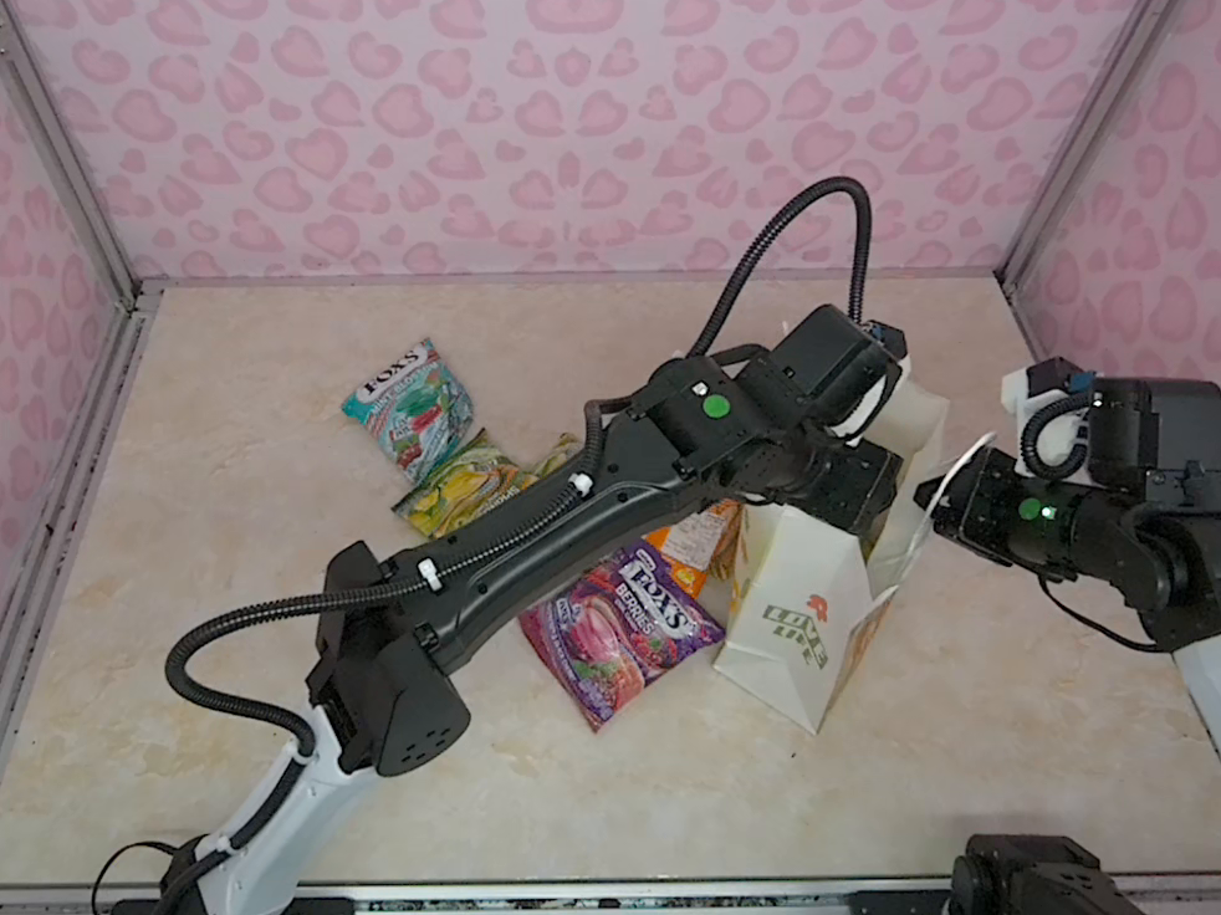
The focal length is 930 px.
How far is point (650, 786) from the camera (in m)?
0.831
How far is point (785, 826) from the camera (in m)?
0.812
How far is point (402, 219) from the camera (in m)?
1.189
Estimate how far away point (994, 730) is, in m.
0.862
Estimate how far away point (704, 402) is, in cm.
54.9
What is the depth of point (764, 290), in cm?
122.6
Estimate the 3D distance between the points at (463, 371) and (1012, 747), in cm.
68.8
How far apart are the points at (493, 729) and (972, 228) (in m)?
0.879
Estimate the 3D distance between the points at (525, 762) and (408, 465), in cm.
33.3
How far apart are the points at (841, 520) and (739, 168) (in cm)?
59.6
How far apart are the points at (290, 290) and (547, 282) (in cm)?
34.0
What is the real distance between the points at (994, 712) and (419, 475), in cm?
61.1
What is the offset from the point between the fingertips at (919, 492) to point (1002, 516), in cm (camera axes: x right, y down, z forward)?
1.0, 0.0, -10.8
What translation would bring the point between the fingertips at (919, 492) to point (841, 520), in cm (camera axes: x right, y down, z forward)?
-8.5, 0.9, -7.0
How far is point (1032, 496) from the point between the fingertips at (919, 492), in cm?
12.4
